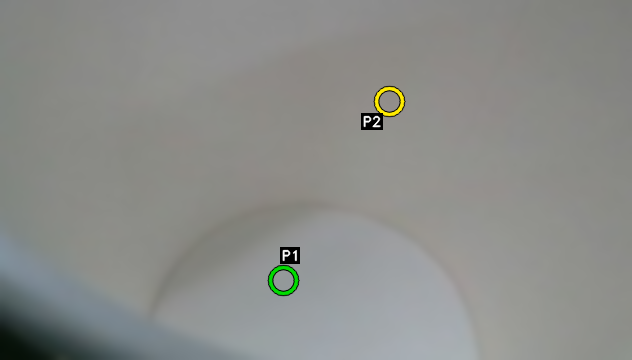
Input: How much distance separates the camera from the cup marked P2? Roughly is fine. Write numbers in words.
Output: Eleven centimetres.
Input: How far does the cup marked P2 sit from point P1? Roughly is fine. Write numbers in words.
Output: Four centimetres.
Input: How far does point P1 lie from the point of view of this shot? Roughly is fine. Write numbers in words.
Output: Twelve centimetres.
